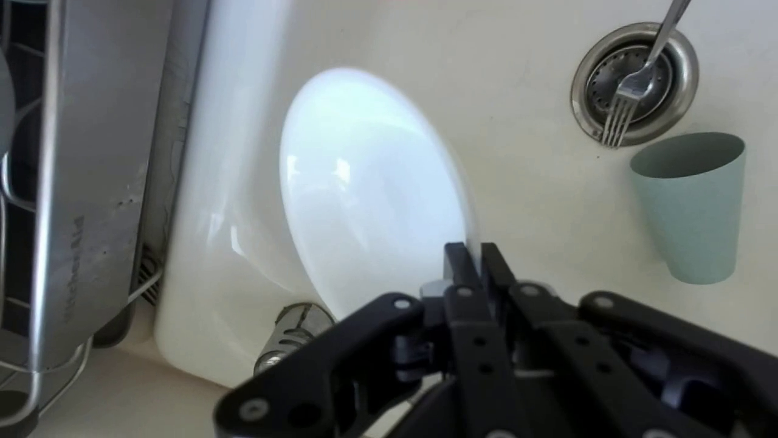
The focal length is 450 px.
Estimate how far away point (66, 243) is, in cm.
19.9
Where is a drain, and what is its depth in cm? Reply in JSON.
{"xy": [614, 58], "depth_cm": 41.5}
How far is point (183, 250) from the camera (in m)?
0.31
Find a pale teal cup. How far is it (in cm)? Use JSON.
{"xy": [687, 172], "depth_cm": 39.7}
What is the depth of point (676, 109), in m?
0.43
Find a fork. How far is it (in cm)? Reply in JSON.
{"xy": [636, 84], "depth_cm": 42.3}
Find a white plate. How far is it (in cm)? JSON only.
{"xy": [377, 204], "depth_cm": 20.2}
